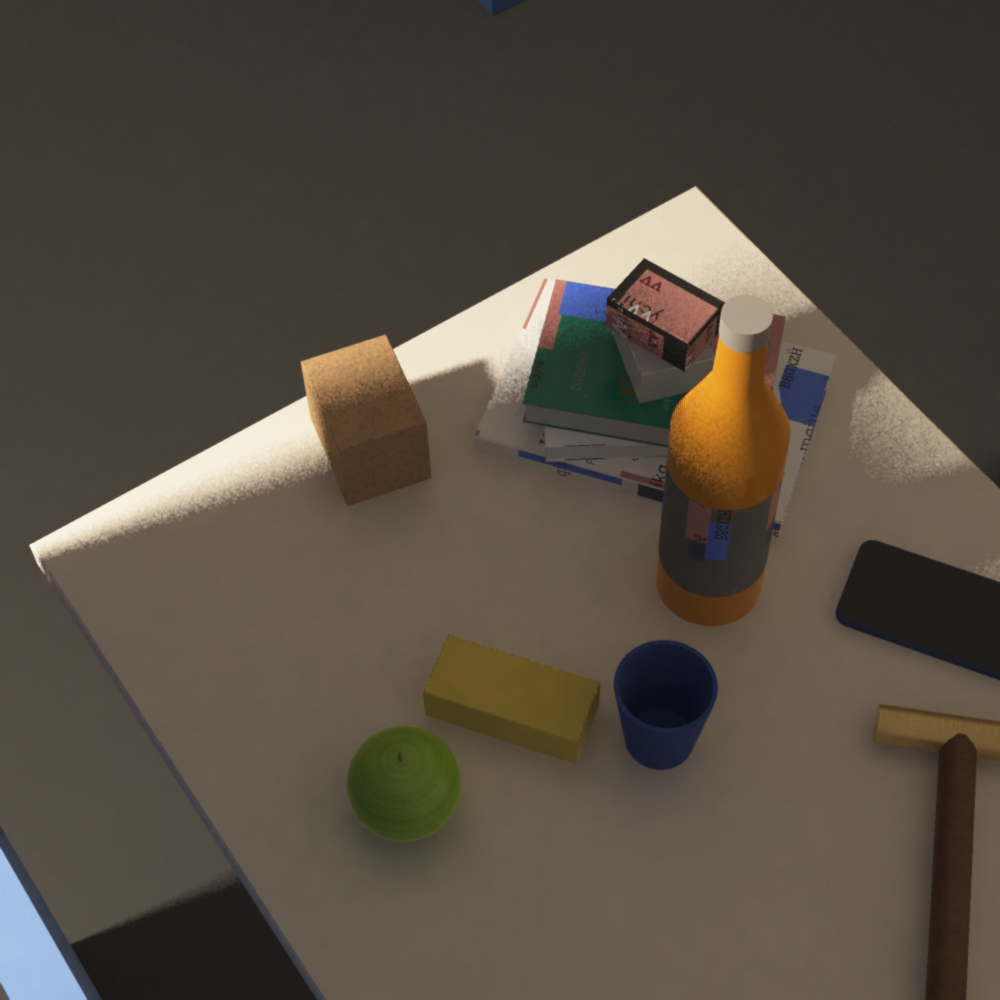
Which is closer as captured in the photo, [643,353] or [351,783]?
[351,783]

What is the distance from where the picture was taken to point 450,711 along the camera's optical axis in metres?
1.282

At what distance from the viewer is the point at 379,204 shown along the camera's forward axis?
96.58 inches

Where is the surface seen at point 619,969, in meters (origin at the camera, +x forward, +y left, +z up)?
(1.200, -0.076, -0.297)

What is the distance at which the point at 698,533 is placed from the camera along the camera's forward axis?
1.241 metres

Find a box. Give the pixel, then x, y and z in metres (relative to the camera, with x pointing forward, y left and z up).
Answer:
(512, 698), at (1.269, -0.008, -0.133)

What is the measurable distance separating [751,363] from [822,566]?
11.19 inches

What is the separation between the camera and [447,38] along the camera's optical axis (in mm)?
2619

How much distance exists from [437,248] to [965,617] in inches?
48.22

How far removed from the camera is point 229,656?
4.362 feet

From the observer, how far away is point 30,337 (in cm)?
234.3

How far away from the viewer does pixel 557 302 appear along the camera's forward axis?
4.660 feet

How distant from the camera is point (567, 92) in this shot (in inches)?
100.70

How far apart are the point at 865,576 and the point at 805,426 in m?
0.128

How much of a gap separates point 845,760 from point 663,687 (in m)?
0.132

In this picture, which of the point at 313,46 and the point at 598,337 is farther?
the point at 313,46

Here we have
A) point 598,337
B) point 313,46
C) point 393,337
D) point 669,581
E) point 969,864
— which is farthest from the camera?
point 313,46

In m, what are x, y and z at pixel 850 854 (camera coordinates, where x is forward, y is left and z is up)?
(1.240, -0.229, -0.232)
